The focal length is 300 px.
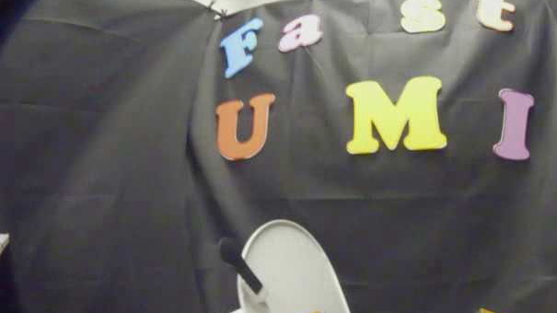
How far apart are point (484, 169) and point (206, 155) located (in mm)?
1279

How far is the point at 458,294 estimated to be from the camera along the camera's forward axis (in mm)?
891

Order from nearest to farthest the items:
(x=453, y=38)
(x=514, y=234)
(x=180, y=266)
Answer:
(x=514, y=234) < (x=453, y=38) < (x=180, y=266)

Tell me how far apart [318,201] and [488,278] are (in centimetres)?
79.8

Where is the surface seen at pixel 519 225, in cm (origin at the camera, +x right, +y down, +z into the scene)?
(87.0, 28.0, 79.7)

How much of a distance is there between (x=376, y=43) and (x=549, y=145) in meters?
0.885

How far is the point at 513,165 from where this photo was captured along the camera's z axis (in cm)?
83.6

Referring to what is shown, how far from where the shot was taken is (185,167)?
1555 mm

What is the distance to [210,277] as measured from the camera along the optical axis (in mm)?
1409

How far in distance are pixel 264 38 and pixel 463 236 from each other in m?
1.476

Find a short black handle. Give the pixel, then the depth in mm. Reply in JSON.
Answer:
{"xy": [239, 264], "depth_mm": 398}

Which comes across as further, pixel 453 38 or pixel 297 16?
pixel 297 16

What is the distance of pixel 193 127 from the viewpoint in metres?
1.557

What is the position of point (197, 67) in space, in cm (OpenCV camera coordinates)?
(-51.8, -57.7, 160.3)

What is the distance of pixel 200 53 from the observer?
5.280ft

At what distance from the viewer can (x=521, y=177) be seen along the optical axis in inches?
31.98

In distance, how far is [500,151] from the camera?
85.5cm

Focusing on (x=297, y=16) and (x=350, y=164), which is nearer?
(x=350, y=164)
